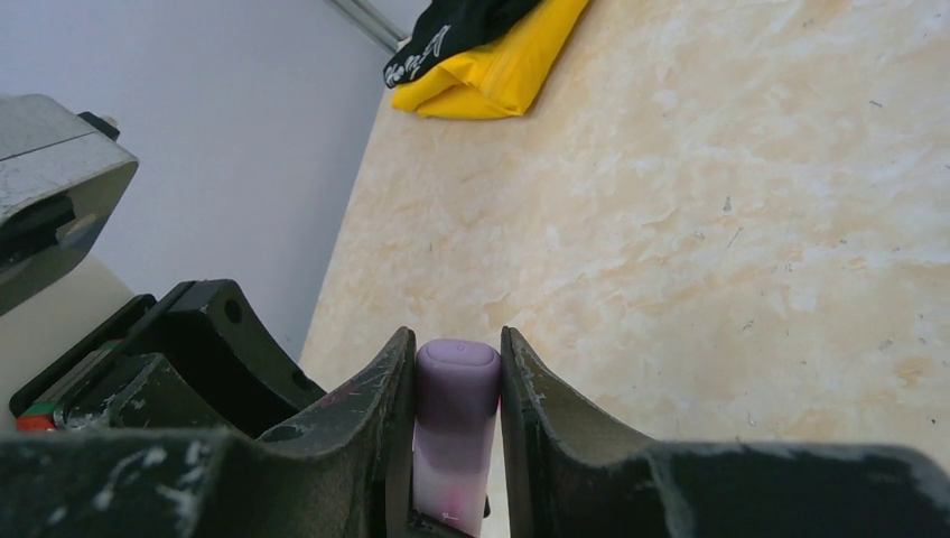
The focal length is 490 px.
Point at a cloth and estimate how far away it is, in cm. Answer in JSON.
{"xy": [483, 83], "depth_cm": 45.2}
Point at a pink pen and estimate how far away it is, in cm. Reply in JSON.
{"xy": [456, 363], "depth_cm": 12.8}
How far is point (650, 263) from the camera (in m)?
0.329
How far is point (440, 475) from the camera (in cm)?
14.3
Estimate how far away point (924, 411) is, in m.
0.212
